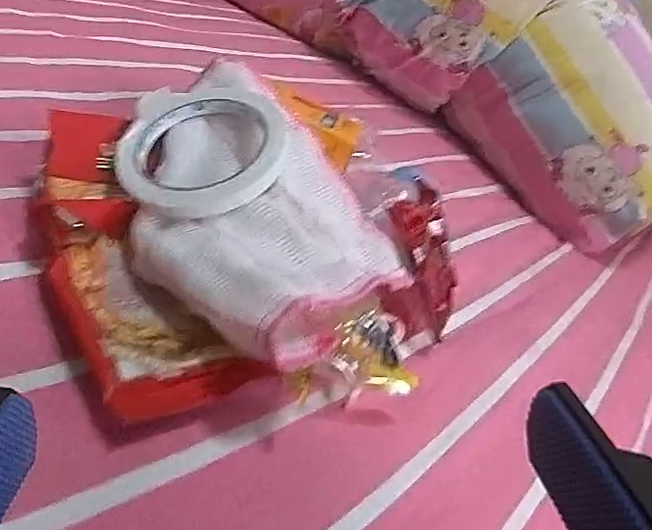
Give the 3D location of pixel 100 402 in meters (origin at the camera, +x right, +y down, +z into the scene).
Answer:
(-0.100, 0.063, 0.254)

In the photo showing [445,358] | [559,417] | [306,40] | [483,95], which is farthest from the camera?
[306,40]

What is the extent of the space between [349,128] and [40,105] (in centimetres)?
24.6

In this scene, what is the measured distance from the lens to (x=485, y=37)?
755mm

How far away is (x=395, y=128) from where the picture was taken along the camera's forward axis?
2.605 ft

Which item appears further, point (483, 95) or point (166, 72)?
point (483, 95)

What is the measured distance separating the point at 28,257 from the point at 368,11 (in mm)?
674

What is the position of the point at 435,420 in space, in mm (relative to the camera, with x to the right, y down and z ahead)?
(67, 95, 357)

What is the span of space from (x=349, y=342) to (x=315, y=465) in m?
0.065

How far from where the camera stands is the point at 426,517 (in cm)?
29.0

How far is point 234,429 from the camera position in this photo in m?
0.282

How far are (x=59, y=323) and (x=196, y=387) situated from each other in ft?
0.252

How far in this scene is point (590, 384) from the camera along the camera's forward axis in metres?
0.481

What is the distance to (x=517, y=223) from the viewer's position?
0.737 m

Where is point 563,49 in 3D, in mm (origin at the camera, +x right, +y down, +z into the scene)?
(322, -280, 725)

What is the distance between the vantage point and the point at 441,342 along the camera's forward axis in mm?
422

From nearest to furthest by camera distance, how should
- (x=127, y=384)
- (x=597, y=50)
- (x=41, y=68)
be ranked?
(x=127, y=384)
(x=41, y=68)
(x=597, y=50)

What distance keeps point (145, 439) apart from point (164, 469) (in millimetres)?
17

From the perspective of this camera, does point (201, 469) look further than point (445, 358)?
No

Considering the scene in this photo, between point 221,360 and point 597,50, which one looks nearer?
point 221,360

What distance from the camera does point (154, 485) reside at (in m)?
0.234

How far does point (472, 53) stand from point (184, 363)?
66.0 centimetres

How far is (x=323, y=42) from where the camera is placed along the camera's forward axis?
93.3cm
